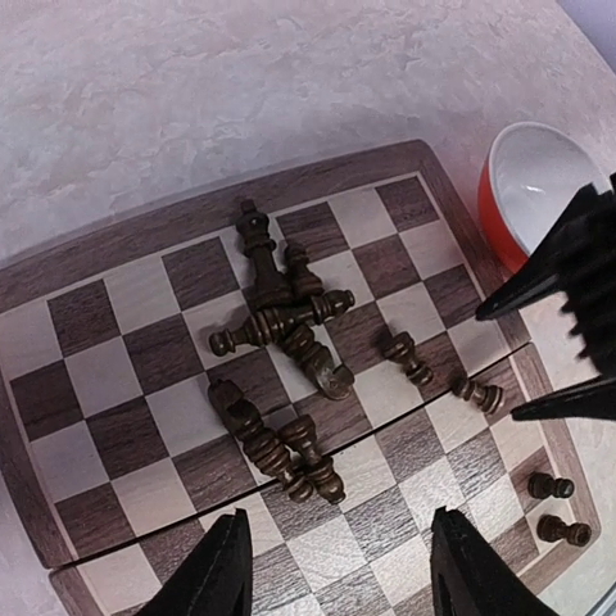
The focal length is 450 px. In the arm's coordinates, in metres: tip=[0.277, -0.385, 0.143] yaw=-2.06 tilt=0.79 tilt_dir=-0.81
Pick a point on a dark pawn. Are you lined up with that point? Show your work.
Dark pawn: pixel (298, 435)
Going straight down, the gripper lands at: (269, 486)
Error right in the picture ≈ 0.010 m
Error up in the picture ≈ 0.024 m
Picture right, in the arm's axes = (cos(yaw), sin(yaw)) = (cos(-2.06), sin(-2.06)) = (-0.470, -0.883)
Picture up, in the arm's axes = (-sin(yaw), cos(yaw)) = (0.883, -0.470)
Move = error right · picture right + error up · picture up = 0.010 · (-0.470, -0.883) + 0.024 · (0.883, -0.470) = (0.016, -0.020) m
Goal = tip + move = (0.277, -0.385) + (0.016, -0.020) = (0.293, -0.405) m
Length of the move = √(0.016² + (-0.020)²) = 0.026 m
Lined up (within 0.02 m)? 0.026 ≥ 0.02, so no
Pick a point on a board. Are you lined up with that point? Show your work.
Board: pixel (347, 558)
Going straight down, the gripper lands at: (269, 486)
Error right in the picture ≈ 0.036 m
Error up in the picture ≈ -0.038 m
Picture right, in the arm's axes = (cos(yaw), sin(yaw)) = (cos(-2.06), sin(-2.06)) = (-0.470, -0.883)
Picture up, in the arm's axes = (-sin(yaw), cos(yaw)) = (0.883, -0.470)
Move = error right · picture right + error up · picture up = 0.036 · (-0.470, -0.883) + (-0.038) · (0.883, -0.470) = (-0.050, -0.014) m
Goal = tip + move = (0.277, -0.385) + (-0.050, -0.014) = (0.227, -0.399) m
Length of the move = √((-0.050)² + (-0.014)²) = 0.052 m
Lined up (within 0.02 m)? 0.052 ≥ 0.02, so no
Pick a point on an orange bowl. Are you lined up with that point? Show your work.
Orange bowl: pixel (534, 170)
Going straight down, the gripper lands at: (269, 486)
Error right in the picture ≈ 0.176 m
Error up in the picture ≈ 0.191 m
Picture right, in the arm's axes = (cos(yaw), sin(yaw)) = (cos(-2.06), sin(-2.06)) = (-0.470, -0.883)
Picture up, in the arm's axes = (-sin(yaw), cos(yaw)) = (0.883, -0.470)
Move = error right · picture right + error up · picture up = 0.176 · (-0.470, -0.883) + 0.191 · (0.883, -0.470) = (0.086, -0.245) m
Goal = tip + move = (0.277, -0.385) + (0.086, -0.245) = (0.363, -0.630) m
Length of the move = √(0.086² + (-0.245)²) = 0.260 m
Lined up (within 0.02 m)? 0.260 ≥ 0.02, so no
